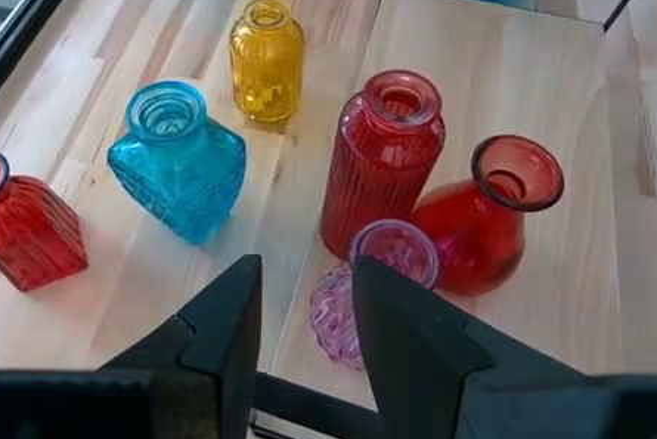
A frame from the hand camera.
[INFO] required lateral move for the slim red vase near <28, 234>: left
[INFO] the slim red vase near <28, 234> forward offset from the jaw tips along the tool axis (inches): 7.1
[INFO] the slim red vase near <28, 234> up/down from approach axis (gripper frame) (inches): down: 2.9
